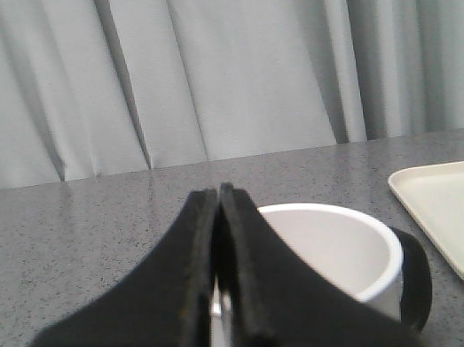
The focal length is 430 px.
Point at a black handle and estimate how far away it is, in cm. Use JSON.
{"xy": [416, 294], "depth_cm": 22.3}
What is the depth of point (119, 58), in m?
0.642
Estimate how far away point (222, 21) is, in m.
0.622
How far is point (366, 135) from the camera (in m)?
0.657
